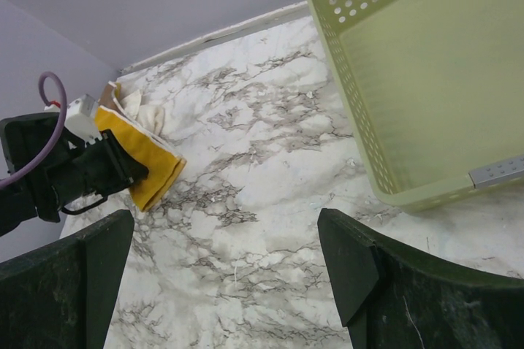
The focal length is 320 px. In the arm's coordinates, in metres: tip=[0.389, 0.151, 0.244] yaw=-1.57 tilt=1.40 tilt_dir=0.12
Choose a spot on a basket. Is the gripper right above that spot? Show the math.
Basket: at (439, 60)
Spot straight below the gripper: (369, 279)
Gap right in the image ~ 0.122 m
Gap up in the image ~ 0.214 m
Image right, in the arm's axes = (cos(yaw), sin(yaw)) = (cos(-1.57), sin(-1.57)) = (0.001, -1.000)
Image up, in the arm's axes = (-sin(yaw), cos(yaw)) = (1.000, 0.001)
Move = gap right * image right + gap up * image up = 0.122 * (0.001, -1.000) + 0.214 * (1.000, 0.001) = (0.214, -0.122) m
New position = tip + move = (0.389, 0.151) + (0.214, -0.122) = (0.603, 0.029) m
Length of the move = sqrt(0.214**2 + (-0.122)**2) = 0.246 m
Lined up (within 0.02 m)? 0.246 >= 0.02, so no
